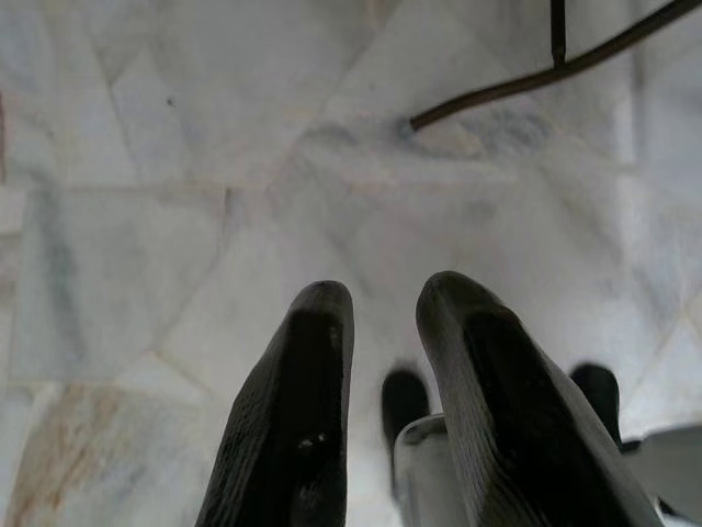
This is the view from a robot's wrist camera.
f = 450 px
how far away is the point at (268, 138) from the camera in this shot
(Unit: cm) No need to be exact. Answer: 73
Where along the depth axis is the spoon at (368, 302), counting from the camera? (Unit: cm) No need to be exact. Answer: no spoon in view
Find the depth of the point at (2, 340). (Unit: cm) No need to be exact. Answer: 71
